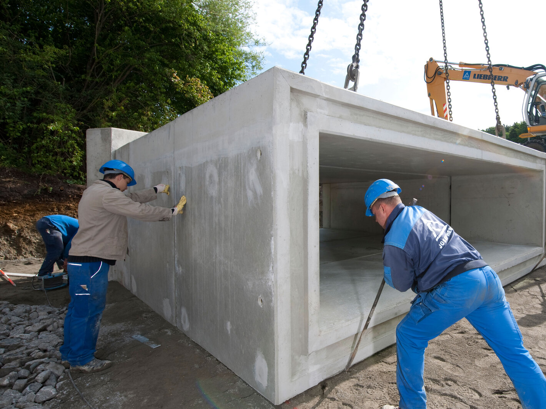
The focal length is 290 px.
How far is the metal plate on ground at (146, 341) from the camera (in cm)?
339.6
